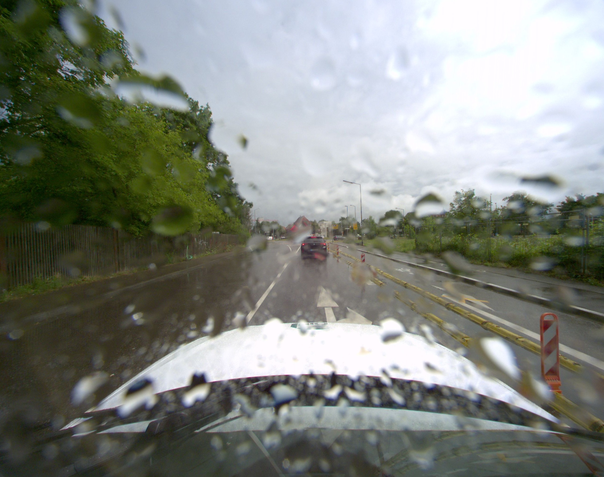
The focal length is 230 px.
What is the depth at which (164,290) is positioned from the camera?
1374 cm

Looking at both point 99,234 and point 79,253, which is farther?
point 99,234

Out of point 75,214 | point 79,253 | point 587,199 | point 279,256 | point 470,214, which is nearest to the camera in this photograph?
point 79,253

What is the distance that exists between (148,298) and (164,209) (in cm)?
480

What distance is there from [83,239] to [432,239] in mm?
18718

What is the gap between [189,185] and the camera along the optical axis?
1320 cm

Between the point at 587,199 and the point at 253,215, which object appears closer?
the point at 253,215

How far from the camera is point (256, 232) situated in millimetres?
53247

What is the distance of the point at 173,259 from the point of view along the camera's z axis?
13.6 meters

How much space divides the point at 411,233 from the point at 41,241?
186 feet

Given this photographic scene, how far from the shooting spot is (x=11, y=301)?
568 centimetres

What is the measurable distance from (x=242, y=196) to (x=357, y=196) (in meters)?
28.7

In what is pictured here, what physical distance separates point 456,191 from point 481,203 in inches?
96.9

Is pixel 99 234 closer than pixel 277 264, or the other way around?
pixel 99 234

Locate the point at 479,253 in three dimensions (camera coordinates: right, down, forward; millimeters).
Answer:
(8171, 747, 10653)

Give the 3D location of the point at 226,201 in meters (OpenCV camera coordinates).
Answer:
(-14.86, -6.51, 42.09)

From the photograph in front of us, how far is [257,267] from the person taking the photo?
11280mm

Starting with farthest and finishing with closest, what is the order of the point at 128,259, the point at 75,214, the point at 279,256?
the point at 279,256
the point at 75,214
the point at 128,259

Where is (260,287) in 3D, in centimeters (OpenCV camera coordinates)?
(-137, 148, 674)

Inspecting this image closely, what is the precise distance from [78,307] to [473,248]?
14857 millimetres

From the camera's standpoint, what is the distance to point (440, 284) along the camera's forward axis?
22.9 feet

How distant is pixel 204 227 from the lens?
39.9 metres

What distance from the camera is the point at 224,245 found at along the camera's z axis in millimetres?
26680
